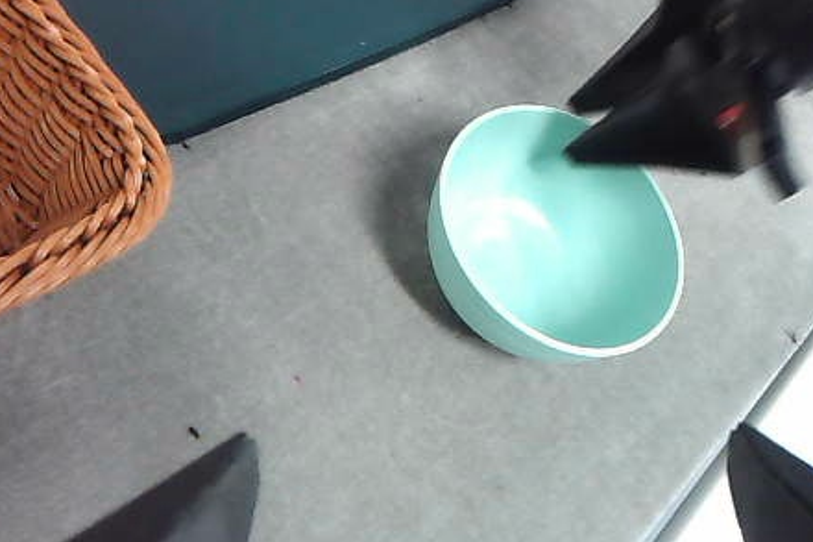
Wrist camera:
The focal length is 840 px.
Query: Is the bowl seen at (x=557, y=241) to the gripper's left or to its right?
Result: right
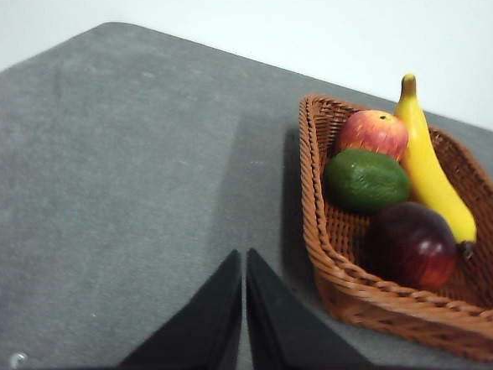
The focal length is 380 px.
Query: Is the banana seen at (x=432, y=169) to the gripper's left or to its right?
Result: right
